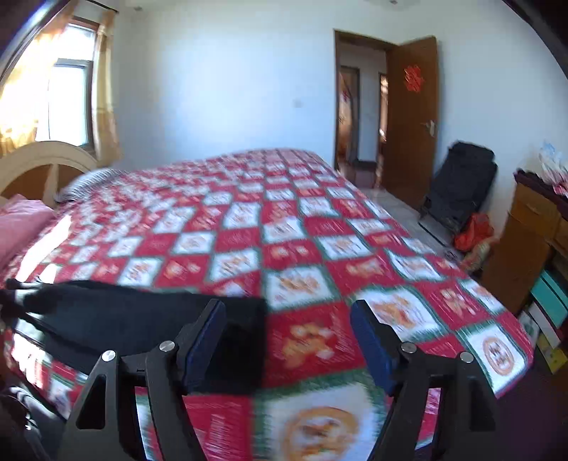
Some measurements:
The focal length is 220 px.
> Work out how far the orange bag at (472, 231) is from the camera's viewpoint. Report lengths in feet. Digits only.
3.6
> What is the distance between the camera and the spot at (230, 138)? Report lengths in feet. Digits only.
6.6
> What's the distance from my viewpoint to the door at (412, 117)? Report lengths in feet. Digits only.
5.5
> Estimate the camera's range to the bedspread at (320, 248). Report lengths in feet. Digits only.
1.2
